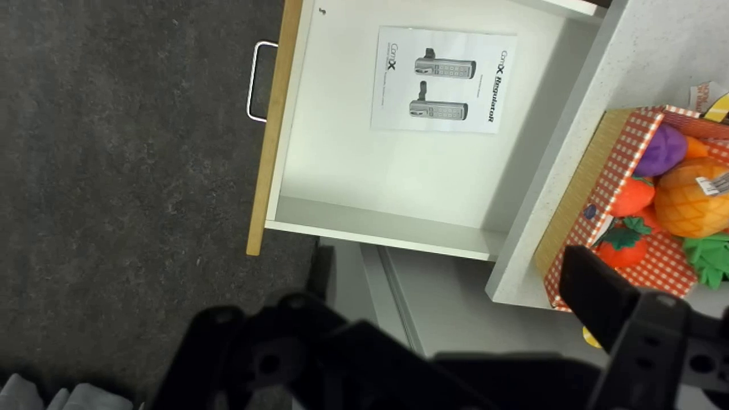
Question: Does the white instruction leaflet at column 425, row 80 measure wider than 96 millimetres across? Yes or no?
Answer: Yes.

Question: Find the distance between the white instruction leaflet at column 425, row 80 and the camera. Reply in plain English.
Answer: Around 633 millimetres.

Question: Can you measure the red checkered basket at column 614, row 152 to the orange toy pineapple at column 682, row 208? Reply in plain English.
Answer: Best guess: 110 millimetres.

